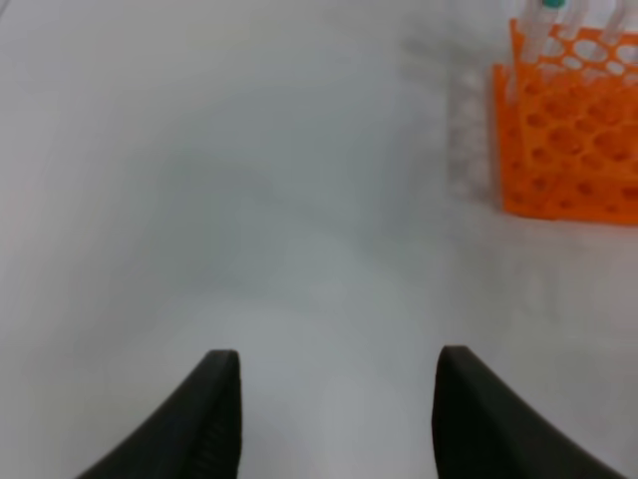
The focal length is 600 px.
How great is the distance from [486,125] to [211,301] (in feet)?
0.89

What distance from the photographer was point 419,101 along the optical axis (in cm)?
51.2

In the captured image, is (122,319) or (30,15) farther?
(30,15)

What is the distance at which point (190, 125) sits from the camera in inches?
18.50

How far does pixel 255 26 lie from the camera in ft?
1.75

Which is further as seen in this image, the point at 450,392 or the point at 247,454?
the point at 247,454

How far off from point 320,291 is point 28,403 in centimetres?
18.8

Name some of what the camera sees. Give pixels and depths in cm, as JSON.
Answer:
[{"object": "test tube rack", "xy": [568, 140], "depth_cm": 44.1}]

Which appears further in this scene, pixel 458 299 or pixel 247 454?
pixel 458 299

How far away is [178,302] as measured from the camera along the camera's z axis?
39.7 cm

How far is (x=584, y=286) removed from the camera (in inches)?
17.46

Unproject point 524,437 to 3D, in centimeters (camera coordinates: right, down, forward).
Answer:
(2.9, 2.8, 8.8)

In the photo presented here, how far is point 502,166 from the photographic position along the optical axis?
47.2 centimetres

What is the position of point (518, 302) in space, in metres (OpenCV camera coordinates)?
(0.136, 0.043, 0.431)

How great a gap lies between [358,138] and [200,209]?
0.457 ft

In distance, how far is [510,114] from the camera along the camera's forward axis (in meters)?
0.48

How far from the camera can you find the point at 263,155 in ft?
1.52

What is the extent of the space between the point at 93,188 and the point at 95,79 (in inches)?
4.06
